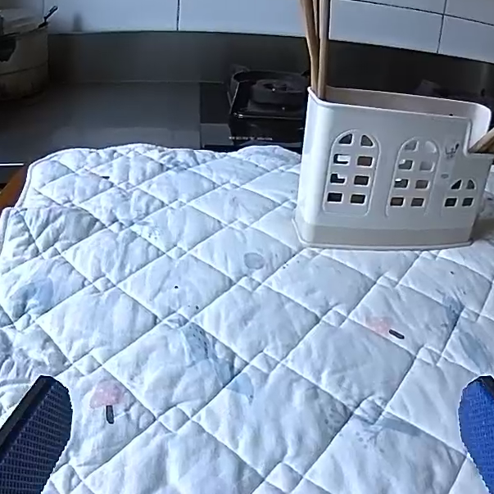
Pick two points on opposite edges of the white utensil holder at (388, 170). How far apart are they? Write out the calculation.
Real size ≈ 15.5 cm
Edges: (388, 247), (404, 95)
Apparent size = sqrt((404 - 388)^2 + (247 - 95)^2) = 153 px
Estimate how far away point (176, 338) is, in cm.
35.7
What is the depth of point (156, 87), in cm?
108.2
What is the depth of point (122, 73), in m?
1.103
